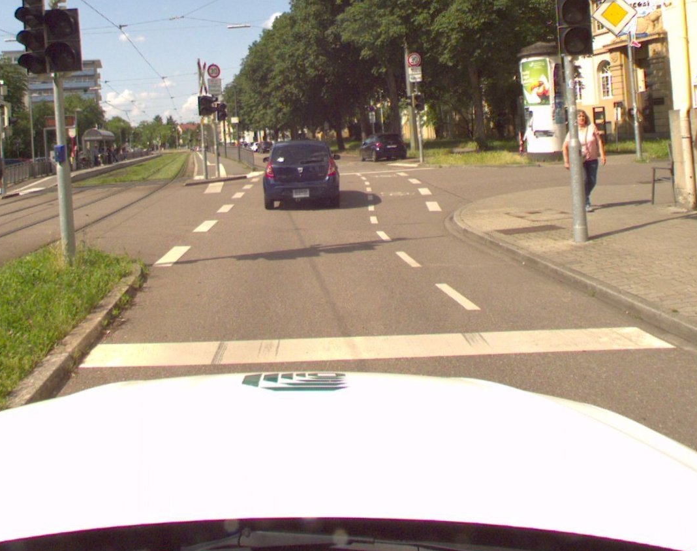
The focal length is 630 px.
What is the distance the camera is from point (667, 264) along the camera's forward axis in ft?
22.5

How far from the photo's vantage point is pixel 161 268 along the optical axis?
7.84m

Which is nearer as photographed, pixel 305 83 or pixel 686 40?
pixel 686 40

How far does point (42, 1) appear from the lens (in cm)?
665

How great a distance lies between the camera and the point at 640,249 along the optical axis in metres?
7.73

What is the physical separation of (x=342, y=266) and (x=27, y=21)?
4.74m

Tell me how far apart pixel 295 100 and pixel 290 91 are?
7580 mm

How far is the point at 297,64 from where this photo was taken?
39007 mm

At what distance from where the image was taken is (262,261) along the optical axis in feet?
26.8

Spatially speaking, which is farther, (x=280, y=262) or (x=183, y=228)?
(x=183, y=228)

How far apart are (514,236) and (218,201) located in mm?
9036

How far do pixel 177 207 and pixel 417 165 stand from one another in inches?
548

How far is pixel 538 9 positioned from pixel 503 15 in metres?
3.19

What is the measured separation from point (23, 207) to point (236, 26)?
803 inches

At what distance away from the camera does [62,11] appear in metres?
6.68

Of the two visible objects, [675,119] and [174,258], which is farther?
[675,119]

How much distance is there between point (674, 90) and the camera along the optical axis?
10218mm

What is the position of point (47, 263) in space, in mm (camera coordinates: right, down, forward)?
(-3725, -126, 7629)

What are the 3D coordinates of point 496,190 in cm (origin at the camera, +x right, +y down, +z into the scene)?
(369, -215, 1633)

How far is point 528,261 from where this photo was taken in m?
8.00

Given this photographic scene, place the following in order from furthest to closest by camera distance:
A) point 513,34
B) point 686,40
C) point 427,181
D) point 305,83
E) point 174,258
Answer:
point 305,83 > point 513,34 > point 427,181 > point 686,40 > point 174,258

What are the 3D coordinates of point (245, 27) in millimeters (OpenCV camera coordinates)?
(-5886, -13855, 33877)

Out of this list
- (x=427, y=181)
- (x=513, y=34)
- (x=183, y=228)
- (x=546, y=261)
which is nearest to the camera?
(x=546, y=261)
